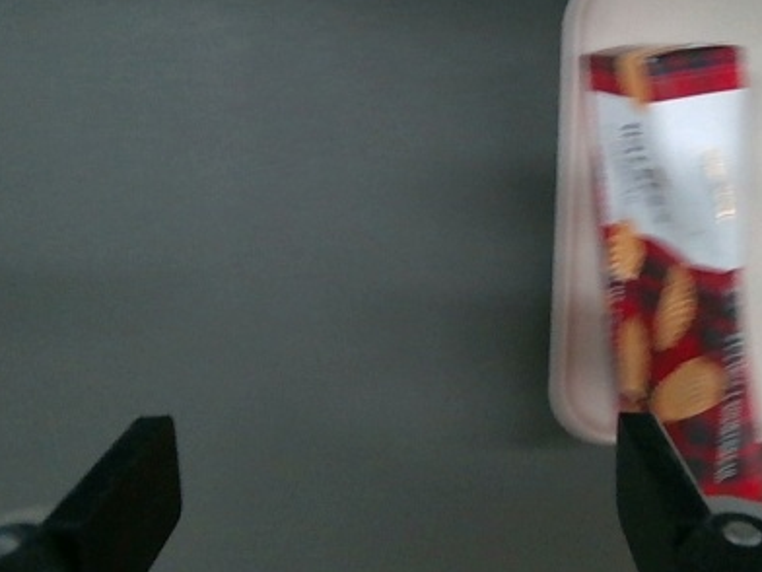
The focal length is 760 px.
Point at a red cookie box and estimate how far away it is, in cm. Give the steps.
Position in the image: (675, 267)
Edge pixels: (605, 282), (739, 274)
Apparent span = sqrt((739 - 605)**2 + (282 - 274)**2) = 134 px
Real span ~ 6.3 cm
Depth = focal length * real span / apparent span = 760 * 6.3 / 134 = 35.7 cm
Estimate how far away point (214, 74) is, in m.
0.40
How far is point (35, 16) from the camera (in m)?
0.39
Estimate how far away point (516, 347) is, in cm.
42.1
